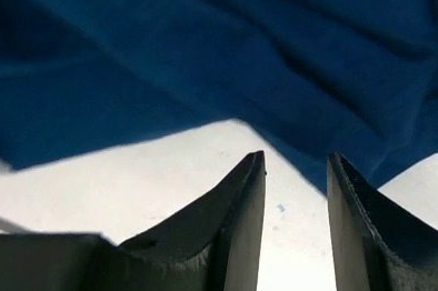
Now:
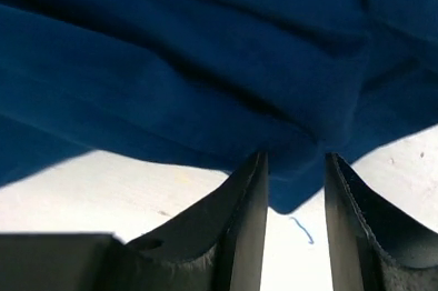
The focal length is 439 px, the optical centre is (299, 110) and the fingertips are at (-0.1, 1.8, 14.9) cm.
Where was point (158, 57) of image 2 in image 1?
[261, 35]
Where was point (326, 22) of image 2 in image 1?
[401, 33]
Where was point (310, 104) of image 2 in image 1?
[380, 104]
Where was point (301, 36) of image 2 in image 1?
[377, 43]
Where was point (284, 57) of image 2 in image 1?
[361, 59]
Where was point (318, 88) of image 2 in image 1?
[388, 89]
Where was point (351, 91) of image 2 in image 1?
[416, 97]
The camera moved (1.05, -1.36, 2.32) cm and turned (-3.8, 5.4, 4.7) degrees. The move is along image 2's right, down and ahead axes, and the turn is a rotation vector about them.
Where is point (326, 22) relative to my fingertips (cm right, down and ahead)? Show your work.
Same point in image 1: (401, 33)
Lens distortion: small
Corrected for the turn = (401, 33) rotated by (3.8, -5.4, -4.7) degrees = (352, -2)
Shift in x = 352 − 326 = 26 px
Pixels from centre = 352 − 299 = 53 px
Depth = (focal length × move right − pixels from centre × move ahead) ÷ shift = (439 × 1.05 − 53 × 2.32) ÷ 26 = (460.95 − 122.96) ÷ 26 = 337.99 ÷ 26 = 13.0 cm
Right of the camera = (x − centre x) × depth ÷ focal length = (326 − 299) × 13.0 ÷ 439 = 0.8 cm
Down from the camera = (y − centre y) × depth ÷ focal length = (22 − 110) × 13.0 ÷ 439 = -2.6 cm
Offset = (right, down, depth) − fingertips = (0.8, -2.6, 13.0) − (-0.1, 1.8, 14.9) = (0.9, -4.4, -1.9) cm
Would closing now pinch that exact spot? no
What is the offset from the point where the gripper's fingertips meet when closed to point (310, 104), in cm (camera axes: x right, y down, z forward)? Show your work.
Same point in image 1: (380, 104)
Lens distortion: small
Corrected for the turn = (380, 104) rotated by (3.8, -5.4, -4.7) degrees = (336, 70)
Shift in y = 70 − 104 = -34 px
Pixels from centre = 70 − 110 = -40 px
Depth = (focal length × move down − pixels from centre × move ahead) ÷ shift = (439 × (-1.36) − (-40) × 2.32) ÷ (-34) = (-597.04 − (-92.8)) ÷ (-34) = -504.24 ÷ (-34) = 14.8 cm
Right of the camera = (x − centre x) × depth ÷ focal length = (310 − 299) × 14.8 ÷ 439 = 0.4 cm
Down from the camera = (y − centre y) × depth ÷ focal length = (104 − 110) × 14.8 ÷ 439 = -0.2 cm
Offset = (right, down, depth) − fingertips = (0.4, -0.2, 14.8) − (-0.1, 1.8, 14.9) = (0.5, -2.0, -0.1) cm
Would closing now pinch that exact spot? maybe
